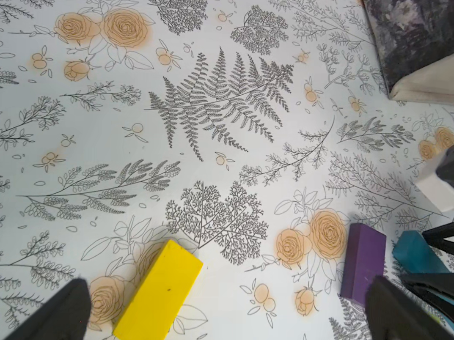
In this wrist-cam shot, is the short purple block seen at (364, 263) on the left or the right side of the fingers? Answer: right
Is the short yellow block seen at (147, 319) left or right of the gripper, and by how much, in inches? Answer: 1.9 inches left
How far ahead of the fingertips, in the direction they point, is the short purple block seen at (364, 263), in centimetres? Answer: 10.7 centimetres
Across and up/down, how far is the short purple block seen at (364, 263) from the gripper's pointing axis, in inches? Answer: 4.8 inches right; 4.6 inches down
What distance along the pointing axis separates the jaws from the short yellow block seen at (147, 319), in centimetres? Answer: 4.7 centimetres
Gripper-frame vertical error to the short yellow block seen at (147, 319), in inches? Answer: 3.7 inches down
